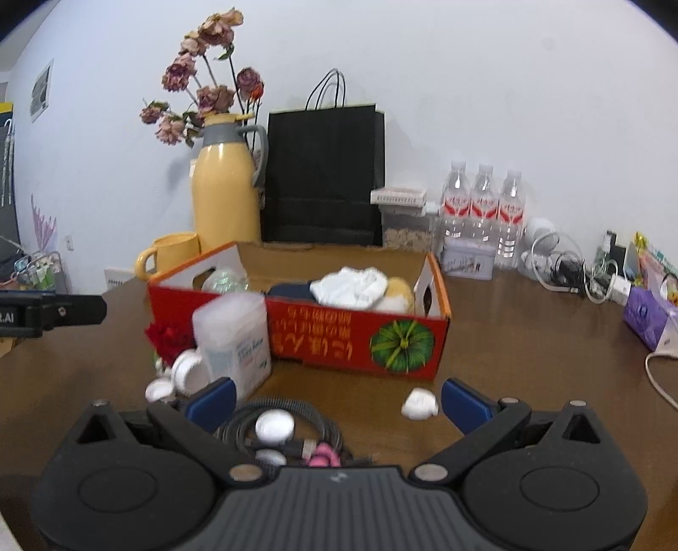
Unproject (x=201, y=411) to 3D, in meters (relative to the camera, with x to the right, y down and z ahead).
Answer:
(-0.049, 0.037, 0.100)

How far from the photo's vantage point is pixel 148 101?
77.0 centimetres

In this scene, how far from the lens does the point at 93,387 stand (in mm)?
261

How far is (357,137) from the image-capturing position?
562mm

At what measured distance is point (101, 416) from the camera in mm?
66

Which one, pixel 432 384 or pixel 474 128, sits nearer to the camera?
pixel 432 384

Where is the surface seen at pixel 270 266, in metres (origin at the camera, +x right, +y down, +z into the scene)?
(-0.119, -0.067, 0.527)

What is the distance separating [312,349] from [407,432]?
0.121m

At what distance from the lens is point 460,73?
1.730ft

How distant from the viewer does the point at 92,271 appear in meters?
1.210

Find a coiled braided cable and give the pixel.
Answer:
(328, 427)

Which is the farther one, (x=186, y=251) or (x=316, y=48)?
(x=316, y=48)

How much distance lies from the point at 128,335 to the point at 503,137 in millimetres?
803

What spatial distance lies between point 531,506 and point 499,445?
0.028 meters

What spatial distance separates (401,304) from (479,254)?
12.20 inches

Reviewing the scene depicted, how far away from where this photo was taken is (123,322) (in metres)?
0.399

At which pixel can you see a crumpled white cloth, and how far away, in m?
(350, 286), 0.357 m

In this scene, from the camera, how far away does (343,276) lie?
39.0 centimetres

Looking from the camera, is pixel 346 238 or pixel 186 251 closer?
pixel 186 251

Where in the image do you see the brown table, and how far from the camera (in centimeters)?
[530, 339], 36.8 centimeters
